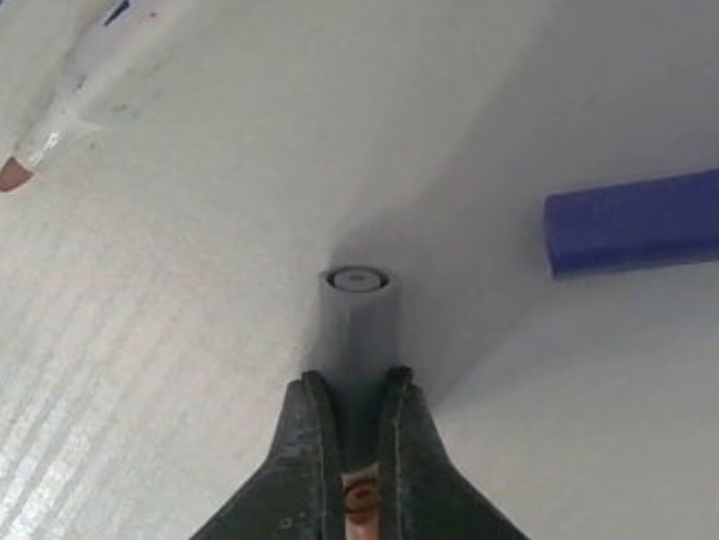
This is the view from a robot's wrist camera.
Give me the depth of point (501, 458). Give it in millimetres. 153
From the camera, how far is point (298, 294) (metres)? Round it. 0.14
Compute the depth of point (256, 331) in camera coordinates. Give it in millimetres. 148
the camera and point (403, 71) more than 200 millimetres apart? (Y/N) N
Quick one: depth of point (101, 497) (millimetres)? 166
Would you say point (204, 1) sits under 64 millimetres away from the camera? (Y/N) N
